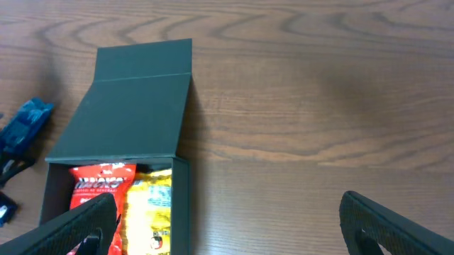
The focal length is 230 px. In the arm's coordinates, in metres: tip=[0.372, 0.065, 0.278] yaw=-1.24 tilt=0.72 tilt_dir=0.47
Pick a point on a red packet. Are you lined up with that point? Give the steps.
Red packet: at (103, 178)
Where the gripper would land if lowered straight down: (247, 197)
Error right in the image ≈ -0.229 m
Error up in the image ≈ 0.028 m
Image right, in the arm's axes = (cos(yaw), sin(yaw)) = (cos(-1.24), sin(-1.24)) = (0.325, -0.946)
Image up, in the arm's axes = (-sin(yaw), cos(yaw)) = (0.946, 0.325)
Move = error right × image right + error up × image up = -0.229 × (0.325, -0.946) + 0.028 × (0.946, 0.325) = (-0.048, 0.226) m
Goal = tip + move = (0.372, 0.065) + (-0.048, 0.226) = (0.324, 0.291) m
Length of the move = √((-0.048)² + 0.226²) = 0.231 m
Lined up (within 0.02 m)? 0.231 ≥ 0.02, so no
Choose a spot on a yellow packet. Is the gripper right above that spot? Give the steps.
Yellow packet: at (145, 231)
Where the gripper would land if lowered straight down: (247, 197)
Error right in the image ≈ -0.145 m
Error up in the image ≈ -0.046 m
Image right, in the arm's axes = (cos(yaw), sin(yaw)) = (cos(-1.24), sin(-1.24)) = (0.325, -0.946)
Image up, in the arm's axes = (-sin(yaw), cos(yaw)) = (0.946, 0.325)
Move = error right × image right + error up × image up = -0.145 × (0.325, -0.946) + (-0.046) × (0.946, 0.325) = (-0.091, 0.122) m
Goal = tip + move = (0.372, 0.065) + (-0.091, 0.122) = (0.281, 0.187) m
Length of the move = √((-0.091)² + 0.122²) = 0.152 m
Lined up (within 0.02 m)? 0.152 ≥ 0.02, so no
